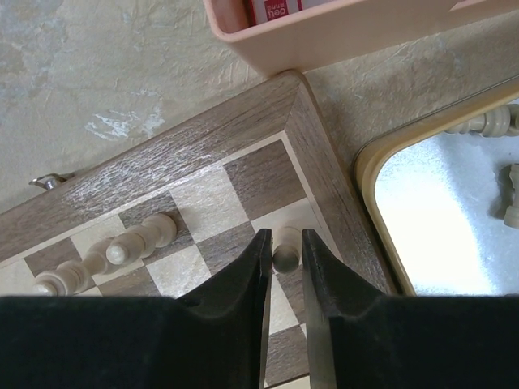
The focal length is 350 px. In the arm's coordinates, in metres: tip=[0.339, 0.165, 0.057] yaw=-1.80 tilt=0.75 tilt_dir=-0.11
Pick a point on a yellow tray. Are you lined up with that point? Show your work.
Yellow tray: pixel (427, 243)
Spot straight below the gripper: (286, 236)
Offset right in the picture: about 0.071 m
Offset up in the picture: about -0.014 m
Picture right, in the arm's axes = (cos(yaw), sin(yaw)) = (cos(-1.80), sin(-1.80)) = (-0.227, -0.974)
Picture up, in the arm's axes = (-sin(yaw), cos(yaw)) = (0.974, -0.227)
Move = offset right * picture right + offset up * picture up = 0.071 * (-0.227, -0.974) + (-0.014) * (0.974, -0.227) = (-0.030, -0.066) m
Goal = tip + move = (0.339, 0.165) + (-0.030, -0.066) = (0.309, 0.099) m
Distance to move = sqrt((-0.030)^2 + (-0.066)^2) = 0.072 m
Lined up (within 0.02 m)? 0.072 >= 0.02, so no
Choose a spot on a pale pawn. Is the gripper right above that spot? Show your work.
Pale pawn: pixel (286, 252)
Spot straight below the gripper: (286, 236)
Offset right in the picture: about 0.002 m
Offset up in the picture: about -0.001 m
Picture right, in the arm's axes = (cos(yaw), sin(yaw)) = (cos(-1.80), sin(-1.80)) = (-0.227, -0.974)
Picture up, in the arm's axes = (-sin(yaw), cos(yaw)) = (0.974, -0.227)
Move = offset right * picture right + offset up * picture up = 0.002 * (-0.227, -0.974) + (-0.001) * (0.974, -0.227) = (-0.001, -0.002) m
Goal = tip + move = (0.339, 0.165) + (-0.001, -0.002) = (0.338, 0.163) m
Distance to move = sqrt((-0.001)^2 + (-0.002)^2) = 0.002 m
Lined up (within 0.02 m)? 0.002 < 0.02, so yes
